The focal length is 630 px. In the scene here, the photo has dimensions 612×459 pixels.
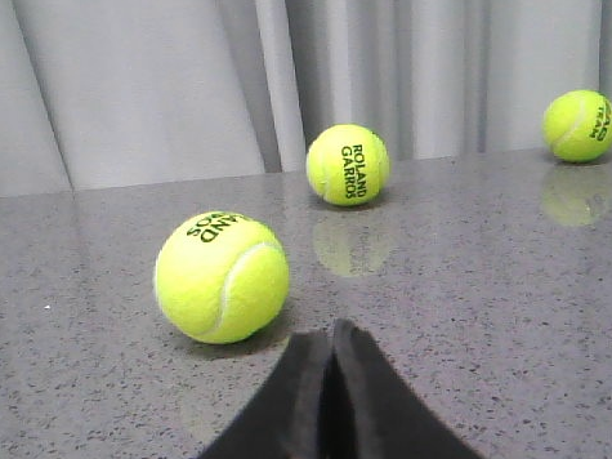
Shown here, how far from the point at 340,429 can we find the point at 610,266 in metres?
0.33

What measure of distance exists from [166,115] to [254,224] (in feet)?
1.17

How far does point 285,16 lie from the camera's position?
2.037ft

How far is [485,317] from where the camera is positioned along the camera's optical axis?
33.4 centimetres

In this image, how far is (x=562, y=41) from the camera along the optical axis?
2.046 feet

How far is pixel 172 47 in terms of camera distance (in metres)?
0.62

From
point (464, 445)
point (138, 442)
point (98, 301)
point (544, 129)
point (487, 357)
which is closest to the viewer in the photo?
point (464, 445)

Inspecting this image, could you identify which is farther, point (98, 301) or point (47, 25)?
point (47, 25)

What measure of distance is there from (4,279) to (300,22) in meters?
0.37

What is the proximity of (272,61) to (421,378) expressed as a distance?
0.42 meters

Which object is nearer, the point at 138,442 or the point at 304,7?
the point at 138,442

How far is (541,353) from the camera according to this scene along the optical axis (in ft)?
0.97

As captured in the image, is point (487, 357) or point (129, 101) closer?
point (487, 357)

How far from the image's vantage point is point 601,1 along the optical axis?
0.61 metres

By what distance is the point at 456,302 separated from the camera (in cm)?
35.4

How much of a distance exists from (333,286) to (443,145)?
0.32m

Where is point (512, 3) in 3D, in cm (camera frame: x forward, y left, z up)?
(62.4, -20.5, 22.5)

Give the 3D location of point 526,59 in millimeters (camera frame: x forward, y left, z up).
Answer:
(638, -224, 172)

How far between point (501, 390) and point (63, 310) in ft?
0.87

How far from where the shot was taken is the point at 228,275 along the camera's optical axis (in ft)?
1.00

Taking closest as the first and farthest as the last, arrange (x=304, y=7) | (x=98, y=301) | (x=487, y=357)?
(x=487, y=357) < (x=98, y=301) < (x=304, y=7)

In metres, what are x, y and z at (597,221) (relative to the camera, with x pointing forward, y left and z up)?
(0.448, -0.208, 0.006)

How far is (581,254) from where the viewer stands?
0.40 m
